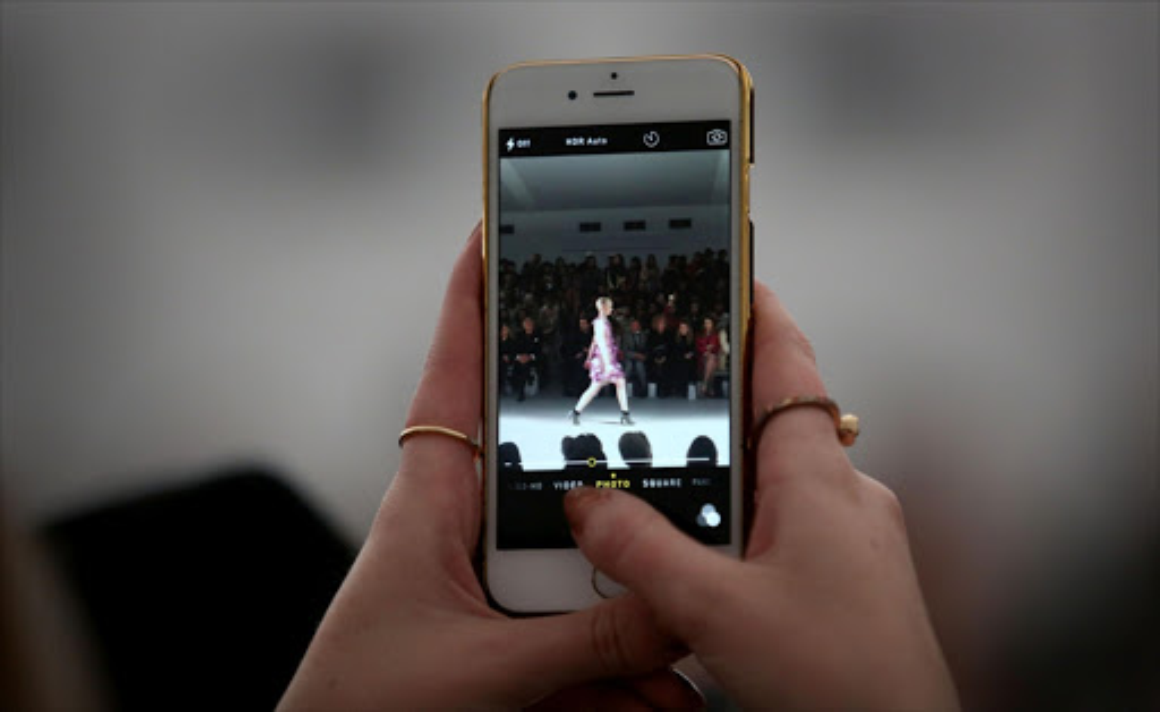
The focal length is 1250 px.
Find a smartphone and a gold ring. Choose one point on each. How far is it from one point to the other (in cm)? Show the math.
Smartphone: pixel (615, 309), depth: about 32.2 cm
Gold ring: pixel (814, 402), depth: about 29.2 cm
Gap in the image plane: about 5.1 cm
Depth gap = 32.2 - 29.2 = 3.0 cm
Distance = sqrt(gap in the image plane^2 + depth gap^2) = sqrt(5.1^2 + 3.0^2) = 5.9 cm
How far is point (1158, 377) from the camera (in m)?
0.414
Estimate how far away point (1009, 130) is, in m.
0.416
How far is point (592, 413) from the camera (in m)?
0.319
